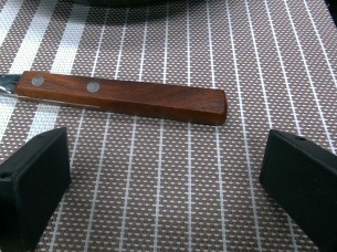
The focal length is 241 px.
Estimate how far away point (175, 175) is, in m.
0.10
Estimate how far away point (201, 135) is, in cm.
11.0
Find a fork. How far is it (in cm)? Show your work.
Location: (123, 97)
Edges: (65, 105), (68, 76)
Apparent size = √((68 − 65)² + (105 − 76)²) = 29 px
Physical size ≈ 1.4 cm
Depth = focal length × physical size / apparent size = 241 × 1.4 / 29 = 11.6 cm
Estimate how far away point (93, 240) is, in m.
0.09
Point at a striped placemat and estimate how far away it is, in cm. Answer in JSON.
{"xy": [172, 49], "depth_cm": 13.6}
